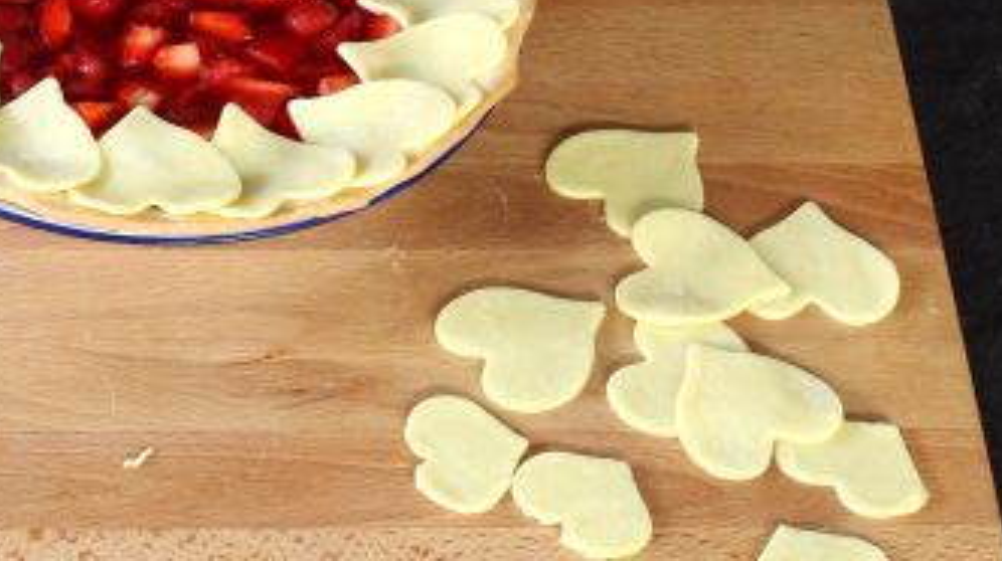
The heart-shaped dough cutout seen at (523,345) has a depth from the camera of 1.39 m.
The width across the heart-shaped dough cutout seen at (523,345) works out to 0.06 m.
